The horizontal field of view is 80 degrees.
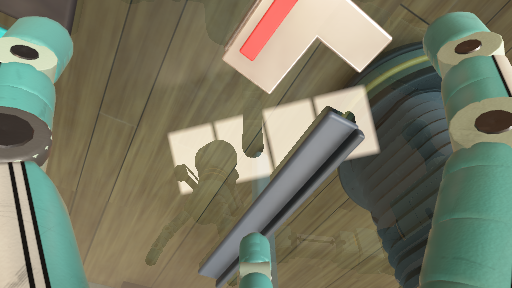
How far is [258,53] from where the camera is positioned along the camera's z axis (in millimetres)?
141

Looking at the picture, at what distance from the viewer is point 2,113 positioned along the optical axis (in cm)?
6.7

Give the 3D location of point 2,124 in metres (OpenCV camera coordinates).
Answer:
(-0.055, -0.004, 0.066)

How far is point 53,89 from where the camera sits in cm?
8.8

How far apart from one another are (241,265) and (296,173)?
7.1 cm

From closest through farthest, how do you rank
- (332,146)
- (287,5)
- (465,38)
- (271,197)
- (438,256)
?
(438,256) < (465,38) < (287,5) < (332,146) < (271,197)

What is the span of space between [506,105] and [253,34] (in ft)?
0.319

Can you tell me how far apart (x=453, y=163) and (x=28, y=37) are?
0.120 m

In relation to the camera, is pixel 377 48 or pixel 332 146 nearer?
pixel 377 48

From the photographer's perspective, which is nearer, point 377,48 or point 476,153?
point 476,153

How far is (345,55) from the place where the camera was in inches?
5.41

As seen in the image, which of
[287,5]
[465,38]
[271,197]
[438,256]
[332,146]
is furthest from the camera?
[271,197]

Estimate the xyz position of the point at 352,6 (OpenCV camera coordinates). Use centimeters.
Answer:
(4.0, -5.7, 12.7)

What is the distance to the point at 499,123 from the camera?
6.6cm

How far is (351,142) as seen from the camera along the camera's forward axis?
18.0 centimetres

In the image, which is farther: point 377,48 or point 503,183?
point 377,48

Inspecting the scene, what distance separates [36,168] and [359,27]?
0.125 metres

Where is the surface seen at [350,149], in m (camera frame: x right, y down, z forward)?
(0.057, 0.003, 0.182)

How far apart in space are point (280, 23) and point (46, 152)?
102mm

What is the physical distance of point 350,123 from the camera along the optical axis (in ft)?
0.598

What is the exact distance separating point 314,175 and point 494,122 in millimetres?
138

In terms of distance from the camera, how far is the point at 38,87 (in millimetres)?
81

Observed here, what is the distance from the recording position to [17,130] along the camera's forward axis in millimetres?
66
